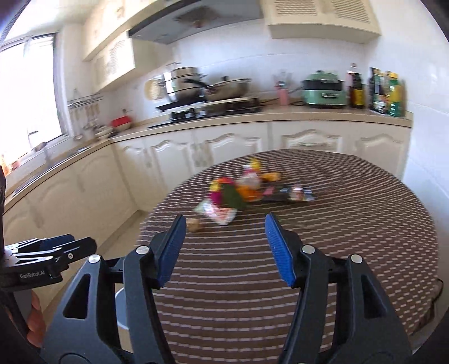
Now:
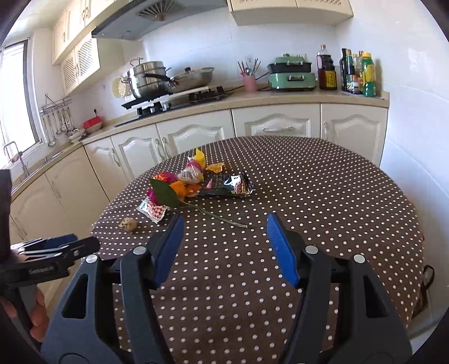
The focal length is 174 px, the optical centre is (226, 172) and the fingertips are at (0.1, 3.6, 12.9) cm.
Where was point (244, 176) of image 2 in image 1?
[300, 185]
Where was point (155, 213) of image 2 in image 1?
[221, 215]
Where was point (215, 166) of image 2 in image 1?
[268, 175]
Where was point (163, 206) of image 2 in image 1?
[230, 208]
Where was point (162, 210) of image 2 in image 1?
[230, 212]
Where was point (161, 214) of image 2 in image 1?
[229, 216]
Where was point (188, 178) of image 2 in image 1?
[249, 184]
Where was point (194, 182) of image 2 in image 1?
[255, 188]
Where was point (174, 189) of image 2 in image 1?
[240, 194]
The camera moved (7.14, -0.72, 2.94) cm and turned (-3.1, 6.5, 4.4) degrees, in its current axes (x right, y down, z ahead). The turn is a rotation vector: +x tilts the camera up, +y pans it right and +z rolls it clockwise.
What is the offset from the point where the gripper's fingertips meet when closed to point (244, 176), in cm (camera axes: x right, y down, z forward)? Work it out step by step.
Same point in image 1: (300, 185)
Lens distortion: too large to triangulate
Depth by eye ≈ 27.3 cm
Right of the camera = (x − centre x) × depth / focal length = (244 − 226) × 27.3 / 174 = 2.8 cm
Down from the camera = (y − centre y) × depth / focal length = (176 − 172) × 27.3 / 174 = 0.6 cm
From the fingertips = (right, down, depth) − fingertips = (2.8, 0.6, 27.3) − (0.1, 3.6, 12.9) = (2.7, -3.0, 14.4) cm
Between the fingers? no
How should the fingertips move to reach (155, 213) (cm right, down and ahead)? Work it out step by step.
Same point in image 1: (221, 215)
Lens distortion: too large to triangulate
Depth by eye ≈ 24.4 cm
Right of the camera ≈ -10.8 cm
Down from the camera ≈ 6.3 cm
From the fingertips = (right, down, depth) − fingertips = (-10.8, 6.3, 24.4) − (0.1, 3.6, 12.9) = (-10.9, 2.7, 11.5) cm
Between the fingers? no
